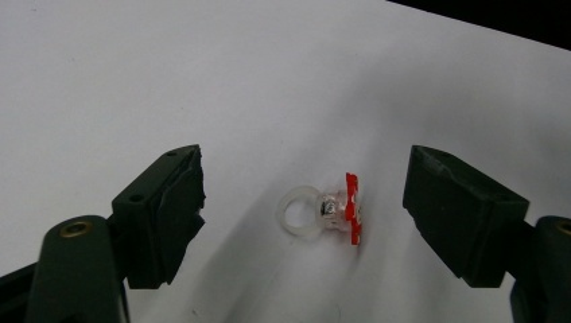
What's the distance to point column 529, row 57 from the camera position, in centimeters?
23.4 centimeters
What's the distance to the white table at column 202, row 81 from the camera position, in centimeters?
17.7 centimeters
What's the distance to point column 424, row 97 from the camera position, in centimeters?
18.9 centimeters
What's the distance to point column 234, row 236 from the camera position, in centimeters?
12.0 centimeters
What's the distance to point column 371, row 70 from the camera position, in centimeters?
20.1 centimeters
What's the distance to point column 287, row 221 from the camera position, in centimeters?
12.6 centimeters
